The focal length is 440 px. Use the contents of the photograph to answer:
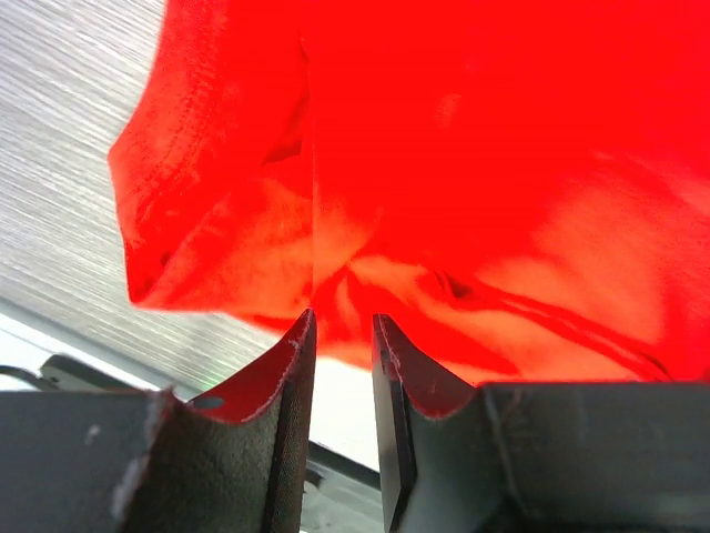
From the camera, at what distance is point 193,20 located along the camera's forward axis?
0.468 feet

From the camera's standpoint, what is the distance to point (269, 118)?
157 mm

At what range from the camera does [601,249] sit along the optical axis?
0.514 ft

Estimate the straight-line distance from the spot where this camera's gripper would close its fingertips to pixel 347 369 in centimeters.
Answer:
8.8

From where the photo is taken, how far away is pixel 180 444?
0.036m

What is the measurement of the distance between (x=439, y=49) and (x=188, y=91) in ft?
0.293

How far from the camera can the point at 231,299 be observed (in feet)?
0.635

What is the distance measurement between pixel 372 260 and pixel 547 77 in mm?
87

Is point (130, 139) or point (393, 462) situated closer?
point (393, 462)

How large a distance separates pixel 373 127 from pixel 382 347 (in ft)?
0.255

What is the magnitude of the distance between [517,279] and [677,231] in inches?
2.17

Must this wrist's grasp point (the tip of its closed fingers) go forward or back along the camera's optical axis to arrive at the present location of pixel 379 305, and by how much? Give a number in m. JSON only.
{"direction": "forward", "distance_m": 0.033}

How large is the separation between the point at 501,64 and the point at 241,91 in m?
0.088

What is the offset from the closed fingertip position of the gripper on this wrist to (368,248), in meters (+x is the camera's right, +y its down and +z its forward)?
(0.008, -0.026, 0.023)

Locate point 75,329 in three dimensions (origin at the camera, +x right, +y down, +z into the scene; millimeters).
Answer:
(-169, 36, 260)

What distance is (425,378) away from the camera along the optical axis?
8.9 centimetres

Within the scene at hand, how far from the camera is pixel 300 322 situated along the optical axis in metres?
0.136

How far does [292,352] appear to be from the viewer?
10.6cm

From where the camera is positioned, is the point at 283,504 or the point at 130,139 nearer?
the point at 283,504

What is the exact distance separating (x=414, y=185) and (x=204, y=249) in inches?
3.54

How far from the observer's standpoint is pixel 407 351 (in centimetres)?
10.6

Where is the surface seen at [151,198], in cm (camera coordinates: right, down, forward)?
(-8.5, -2.9, 17.9)

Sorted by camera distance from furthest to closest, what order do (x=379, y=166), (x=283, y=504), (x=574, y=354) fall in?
(x=574, y=354), (x=379, y=166), (x=283, y=504)

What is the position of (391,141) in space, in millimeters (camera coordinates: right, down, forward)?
(12, -44, 150)

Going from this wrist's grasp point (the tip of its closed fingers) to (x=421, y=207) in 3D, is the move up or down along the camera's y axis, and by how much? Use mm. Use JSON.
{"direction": "up", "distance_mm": 41}

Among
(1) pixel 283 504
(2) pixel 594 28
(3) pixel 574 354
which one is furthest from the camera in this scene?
(3) pixel 574 354

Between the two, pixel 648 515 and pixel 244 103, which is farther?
pixel 244 103
